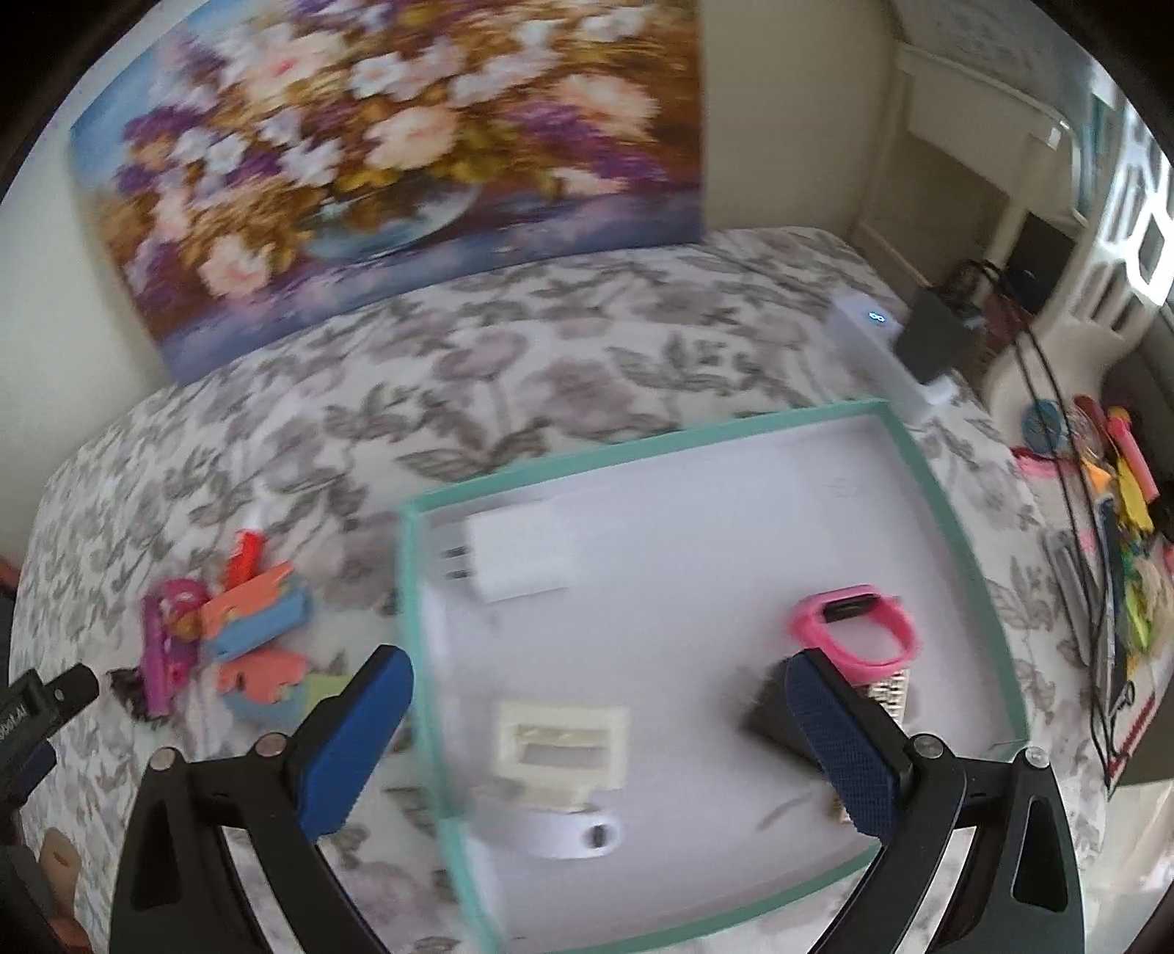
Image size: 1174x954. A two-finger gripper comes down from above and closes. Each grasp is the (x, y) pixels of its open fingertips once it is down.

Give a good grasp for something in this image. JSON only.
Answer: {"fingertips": [[461, 762], [646, 779]]}

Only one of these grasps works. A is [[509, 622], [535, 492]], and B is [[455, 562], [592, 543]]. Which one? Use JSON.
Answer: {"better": "B", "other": "blocked"}

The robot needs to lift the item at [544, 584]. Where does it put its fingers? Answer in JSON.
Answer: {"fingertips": [[462, 573], [586, 545]]}

